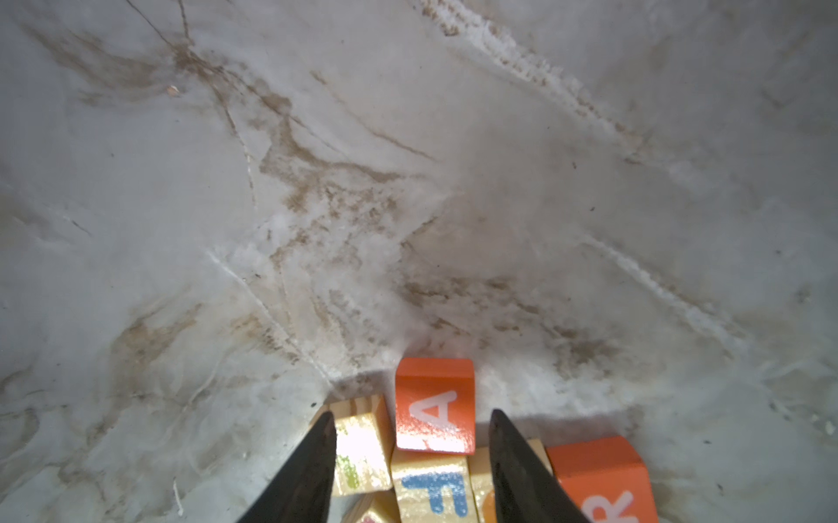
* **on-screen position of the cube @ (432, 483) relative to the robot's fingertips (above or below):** below
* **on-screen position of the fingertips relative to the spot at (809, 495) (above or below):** above
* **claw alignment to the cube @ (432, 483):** right: 0.7 centimeters and down: 3.4 centimeters
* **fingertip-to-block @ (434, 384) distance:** 1.7 centimeters
